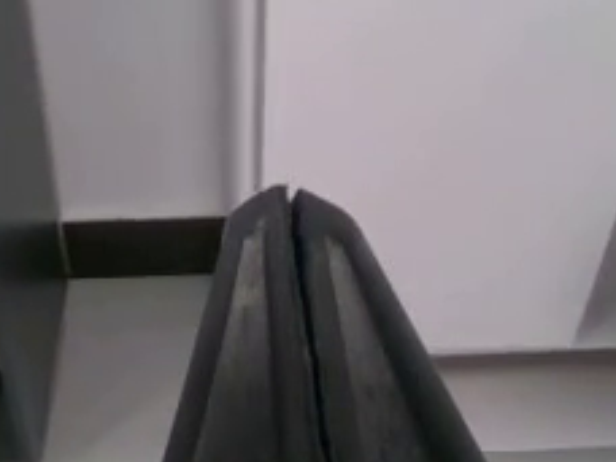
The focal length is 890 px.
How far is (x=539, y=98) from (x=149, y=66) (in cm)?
37.8

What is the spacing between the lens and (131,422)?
0.765 m

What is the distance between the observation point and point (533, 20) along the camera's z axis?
0.523 m

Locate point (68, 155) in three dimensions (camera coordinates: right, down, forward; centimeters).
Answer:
(-23.2, -7.3, 84.1)

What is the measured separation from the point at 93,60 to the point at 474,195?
0.381 m

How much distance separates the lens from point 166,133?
83.9 cm

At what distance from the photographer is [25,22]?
725 mm

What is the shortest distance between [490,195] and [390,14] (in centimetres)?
14.7

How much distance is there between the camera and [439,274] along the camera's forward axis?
2.063 ft

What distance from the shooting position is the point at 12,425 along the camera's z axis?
670 millimetres

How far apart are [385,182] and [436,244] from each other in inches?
2.50

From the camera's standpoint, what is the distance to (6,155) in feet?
2.123

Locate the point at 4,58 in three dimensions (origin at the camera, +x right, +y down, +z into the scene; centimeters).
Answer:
(-23.1, -13.1, 65.7)

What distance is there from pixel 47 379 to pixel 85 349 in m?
0.077

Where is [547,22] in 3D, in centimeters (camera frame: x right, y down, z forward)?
(13.4, -11.8, 52.4)

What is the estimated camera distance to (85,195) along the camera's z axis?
0.868 m

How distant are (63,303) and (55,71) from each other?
0.237m

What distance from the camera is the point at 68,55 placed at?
30.71 inches
